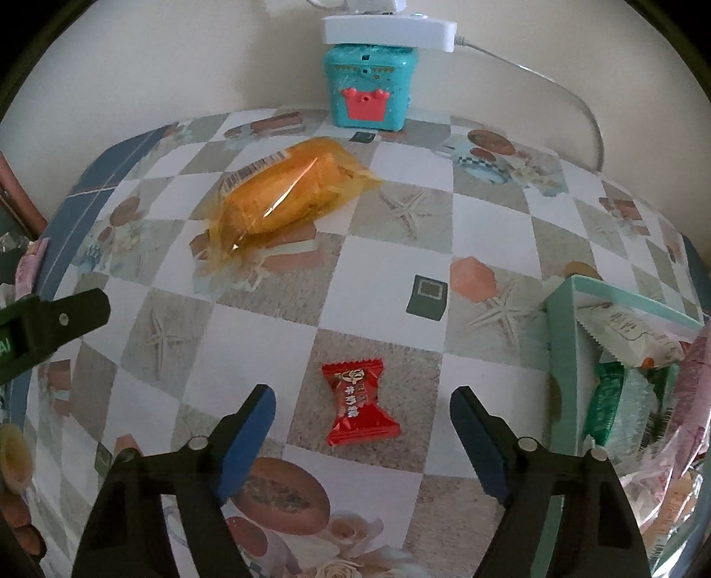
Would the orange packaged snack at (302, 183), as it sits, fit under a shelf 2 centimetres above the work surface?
No
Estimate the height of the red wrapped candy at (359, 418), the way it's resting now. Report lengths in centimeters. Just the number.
1.9
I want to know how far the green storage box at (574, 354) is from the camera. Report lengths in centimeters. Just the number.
10.2
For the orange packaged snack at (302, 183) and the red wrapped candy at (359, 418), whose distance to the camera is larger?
orange packaged snack
